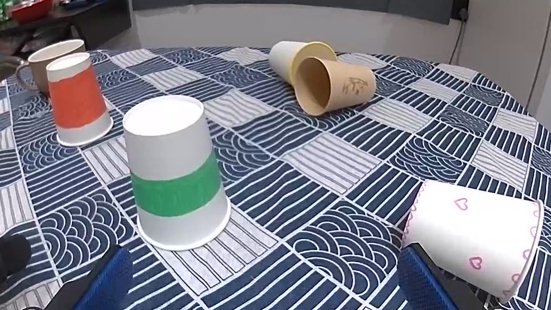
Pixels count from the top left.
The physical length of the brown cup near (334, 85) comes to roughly 10 centimetres.
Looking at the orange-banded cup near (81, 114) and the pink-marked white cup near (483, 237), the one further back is the orange-banded cup.
